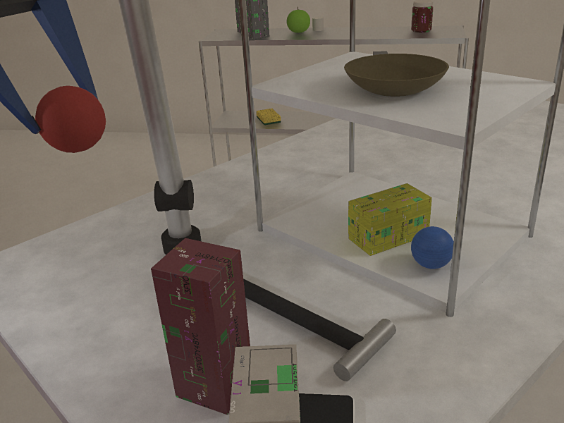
### Between the hammer located at (328,330) and the bowl located at (396,72), how far is it? Reply in plain English.
It's about 17.1 in.

### the box located at (202,319) or the hammer located at (328,330) nearer to camera
Reply in plain English.
Should be the box.

### What's nearer the camera in this picture, the bowl located at (396,72) or the point at (276,396)? Reply in plain English.
The point at (276,396) is in front.

### depth check: the point at (337,416) vs the point at (267,120), which is farther
Reply in plain English.
The point at (267,120), it's more distant.

### Determine the distance from the box located at (202,319) to the point at (267,120). Reply in plain English.
Looks like 61.7 in.

### What's the distance from my viewpoint to the point at (296,142)? Reply in plain English.
Roughly 57.3 in from the viewpoint.

### Checking: how far is the point at (210,128) from the point at (296,142)? Reply in plain English.
My estimate is 29.9 in.

### Is the point at (168,350) set back farther from the camera than the point at (210,128)?
No

